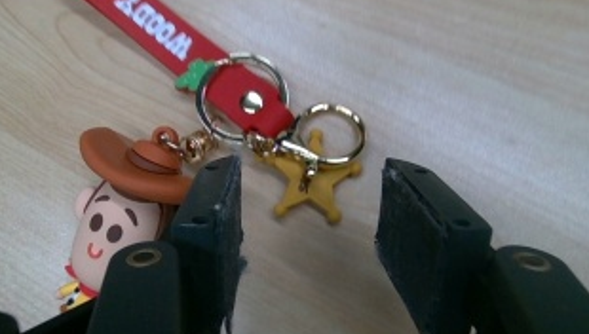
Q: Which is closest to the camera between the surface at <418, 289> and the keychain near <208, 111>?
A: The surface at <418, 289>
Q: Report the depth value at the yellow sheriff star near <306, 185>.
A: 0.127 metres
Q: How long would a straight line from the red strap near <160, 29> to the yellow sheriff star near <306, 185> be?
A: 0.075 metres
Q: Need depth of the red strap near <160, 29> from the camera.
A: 0.143 metres
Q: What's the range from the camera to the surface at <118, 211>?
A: 0.118 metres
